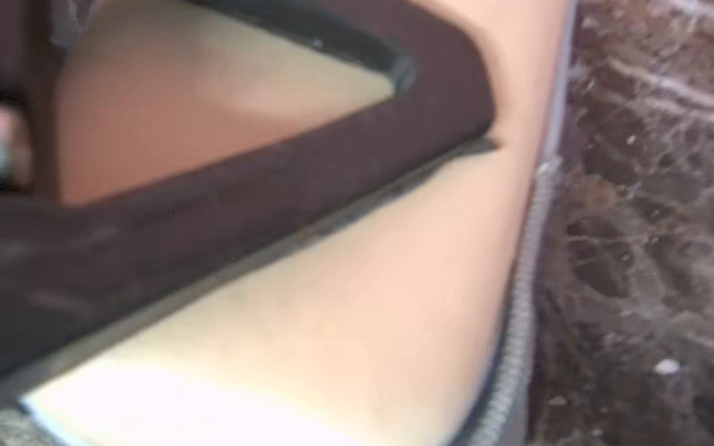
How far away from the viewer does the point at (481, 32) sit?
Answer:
The point at (481, 32) lies at roughly 8.5 centimetres from the camera.
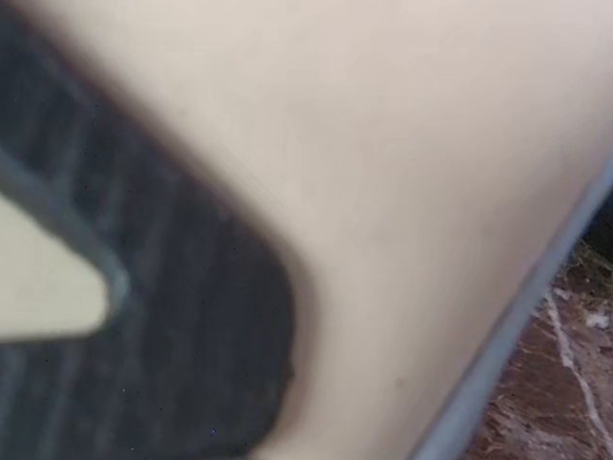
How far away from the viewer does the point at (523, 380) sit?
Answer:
The point at (523, 380) lies at roughly 26.5 centimetres from the camera.
